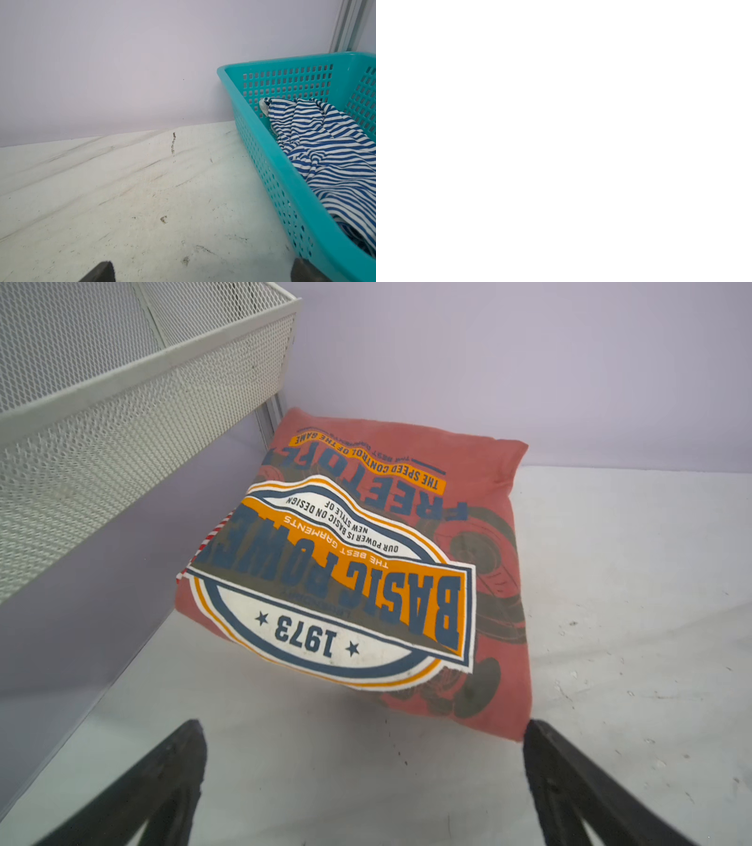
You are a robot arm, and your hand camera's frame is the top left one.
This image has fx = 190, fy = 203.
- Own-frame vertical TCP shift toward the teal perforated basket at column 283, row 62: up
- TCP lateral offset to the teal perforated basket at column 283, row 62: right 149 mm
- the teal perforated basket at column 283, row 62 distance from viewpoint: 331 mm
